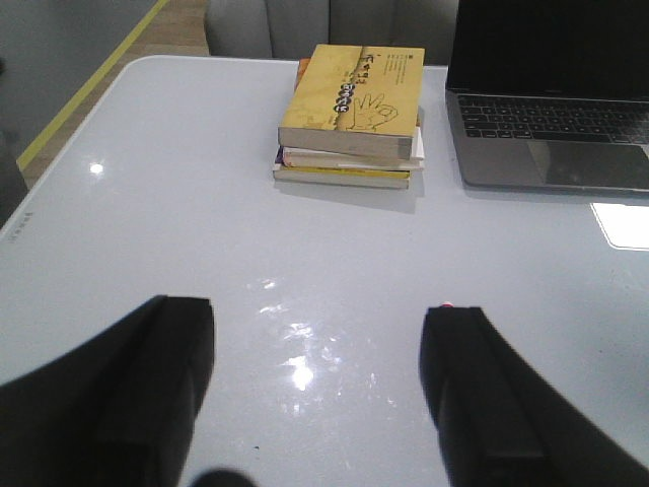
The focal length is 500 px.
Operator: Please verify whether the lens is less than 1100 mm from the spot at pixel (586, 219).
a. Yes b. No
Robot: a. Yes
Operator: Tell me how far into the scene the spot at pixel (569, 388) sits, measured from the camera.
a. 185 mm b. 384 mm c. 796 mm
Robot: b. 384 mm
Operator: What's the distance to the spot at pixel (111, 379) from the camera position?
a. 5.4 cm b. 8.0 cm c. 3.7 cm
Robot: b. 8.0 cm
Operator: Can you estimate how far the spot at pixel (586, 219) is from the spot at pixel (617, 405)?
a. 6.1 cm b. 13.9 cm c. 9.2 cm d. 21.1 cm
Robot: d. 21.1 cm
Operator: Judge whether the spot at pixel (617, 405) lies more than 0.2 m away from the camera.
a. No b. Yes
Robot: b. Yes
